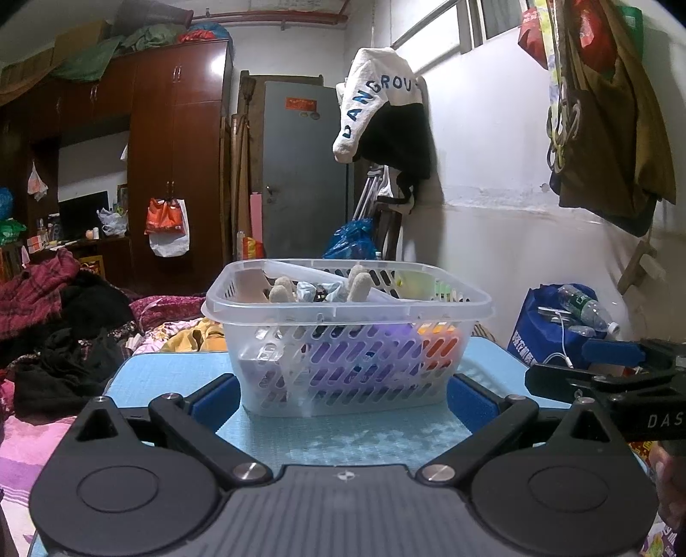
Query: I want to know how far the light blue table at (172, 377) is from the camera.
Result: 35.2 cm
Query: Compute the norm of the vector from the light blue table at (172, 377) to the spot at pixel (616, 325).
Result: 82.1 cm
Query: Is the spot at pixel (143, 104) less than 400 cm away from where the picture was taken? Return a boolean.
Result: true
